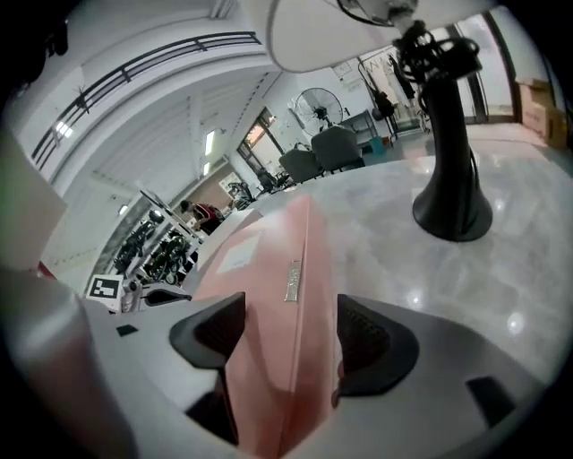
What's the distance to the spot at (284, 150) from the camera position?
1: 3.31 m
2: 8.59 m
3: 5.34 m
1
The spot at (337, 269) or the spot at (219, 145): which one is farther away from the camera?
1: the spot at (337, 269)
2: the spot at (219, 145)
2
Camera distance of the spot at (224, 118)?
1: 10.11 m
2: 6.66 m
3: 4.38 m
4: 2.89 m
4
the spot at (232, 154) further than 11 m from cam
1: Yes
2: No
2
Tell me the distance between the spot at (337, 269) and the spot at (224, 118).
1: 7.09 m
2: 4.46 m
2
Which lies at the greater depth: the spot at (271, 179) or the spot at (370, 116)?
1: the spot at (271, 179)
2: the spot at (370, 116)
1
